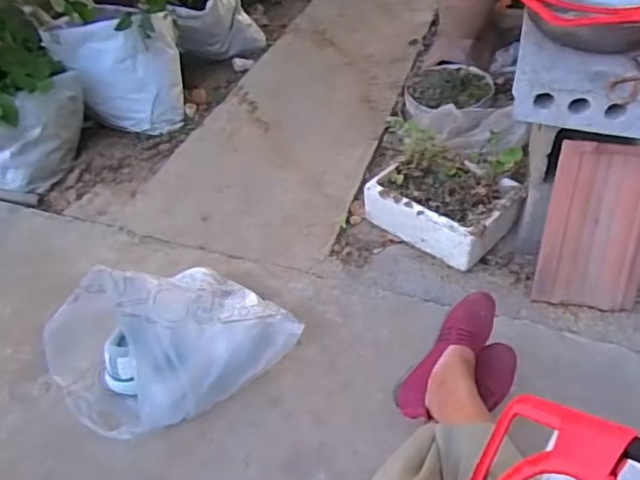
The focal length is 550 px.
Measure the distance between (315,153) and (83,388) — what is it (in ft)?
2.79

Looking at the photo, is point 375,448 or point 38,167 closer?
point 375,448

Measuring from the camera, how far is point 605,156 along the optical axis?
1.05 m

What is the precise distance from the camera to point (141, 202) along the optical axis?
1.42 m

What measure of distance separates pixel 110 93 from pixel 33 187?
1.119 feet

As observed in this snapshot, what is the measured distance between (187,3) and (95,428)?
153.7cm

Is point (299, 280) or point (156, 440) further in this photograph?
point (299, 280)

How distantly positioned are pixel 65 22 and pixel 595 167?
1.41m

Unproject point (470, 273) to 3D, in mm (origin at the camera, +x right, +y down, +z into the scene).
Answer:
(340, 75, 1227)

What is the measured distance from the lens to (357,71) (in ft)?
6.02

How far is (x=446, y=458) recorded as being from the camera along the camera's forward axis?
635 mm

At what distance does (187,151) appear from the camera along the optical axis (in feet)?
5.25

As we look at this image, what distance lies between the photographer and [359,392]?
1.00 metres

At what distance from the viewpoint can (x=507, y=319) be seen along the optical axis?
1.12m

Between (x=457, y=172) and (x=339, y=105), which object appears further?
(x=339, y=105)

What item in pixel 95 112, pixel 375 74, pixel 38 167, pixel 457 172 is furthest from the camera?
pixel 375 74

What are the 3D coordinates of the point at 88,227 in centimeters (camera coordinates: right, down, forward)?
(-56.3, -3.1, 136.9)

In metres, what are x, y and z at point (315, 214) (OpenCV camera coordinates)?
(-0.011, -0.064, 1.368)

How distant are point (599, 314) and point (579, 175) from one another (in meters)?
0.30

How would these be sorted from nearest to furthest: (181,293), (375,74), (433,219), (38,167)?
(181,293) < (433,219) < (38,167) < (375,74)

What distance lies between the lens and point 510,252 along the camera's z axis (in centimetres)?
129.5

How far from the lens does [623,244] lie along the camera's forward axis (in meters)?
1.09

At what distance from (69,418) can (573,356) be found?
919 millimetres
